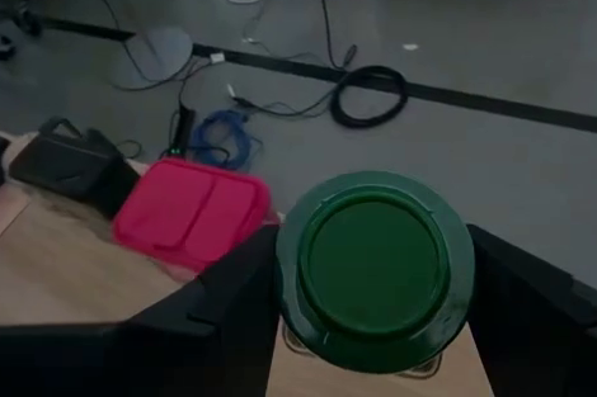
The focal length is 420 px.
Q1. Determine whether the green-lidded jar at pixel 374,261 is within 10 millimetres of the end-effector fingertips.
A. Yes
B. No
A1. B

